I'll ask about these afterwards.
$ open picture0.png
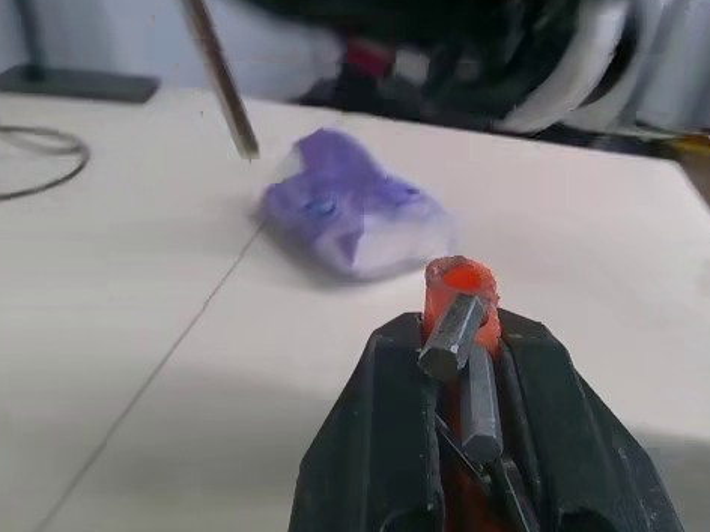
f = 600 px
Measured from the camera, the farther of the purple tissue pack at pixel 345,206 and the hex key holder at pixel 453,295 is the purple tissue pack.
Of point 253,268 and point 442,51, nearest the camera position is point 442,51.
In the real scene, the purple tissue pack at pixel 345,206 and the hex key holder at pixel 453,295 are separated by 32.1 cm, point to point.
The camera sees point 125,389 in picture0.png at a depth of 29.8 cm.
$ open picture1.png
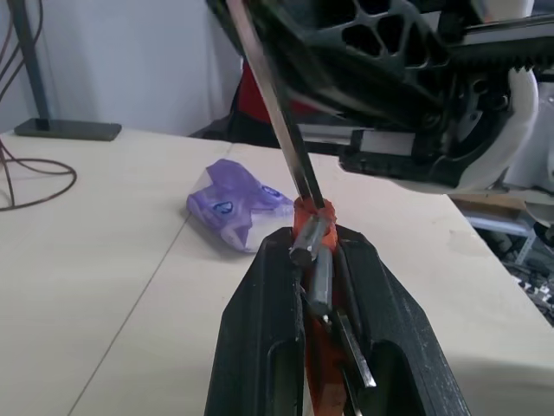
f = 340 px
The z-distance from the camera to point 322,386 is 6.7 cm.
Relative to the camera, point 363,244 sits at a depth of 7.9 cm.
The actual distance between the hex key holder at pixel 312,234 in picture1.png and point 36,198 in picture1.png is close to 45.6 cm.
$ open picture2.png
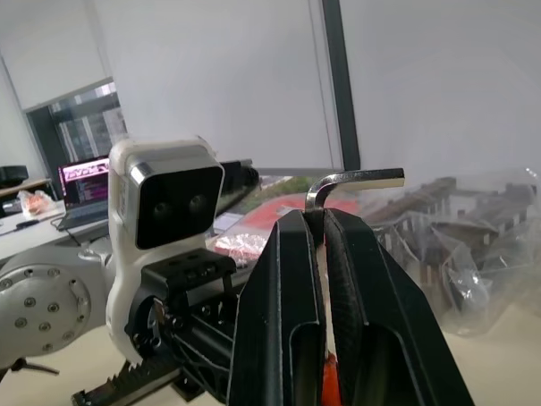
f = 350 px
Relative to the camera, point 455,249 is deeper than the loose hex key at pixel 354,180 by 26.5 cm.
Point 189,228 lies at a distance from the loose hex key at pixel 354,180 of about 9.8 cm.
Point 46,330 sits 19.8 cm from the camera.
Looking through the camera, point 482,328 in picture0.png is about 7.6 cm away.
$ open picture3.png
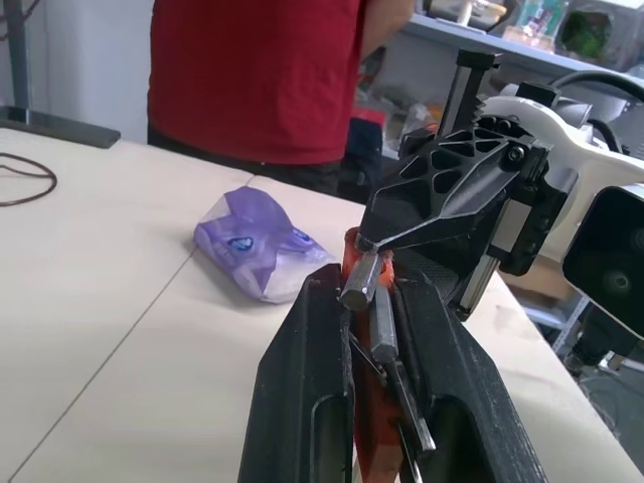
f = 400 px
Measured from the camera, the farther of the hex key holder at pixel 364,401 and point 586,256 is point 586,256.
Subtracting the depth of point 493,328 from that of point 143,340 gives -15.3 cm.
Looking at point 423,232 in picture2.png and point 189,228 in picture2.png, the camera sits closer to point 189,228 in picture2.png.
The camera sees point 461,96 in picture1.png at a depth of 10.3 cm.
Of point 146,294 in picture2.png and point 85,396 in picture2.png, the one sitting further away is point 146,294 in picture2.png.
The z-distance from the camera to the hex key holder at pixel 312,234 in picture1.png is 7.4 cm.
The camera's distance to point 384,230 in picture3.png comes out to 8.2 cm.
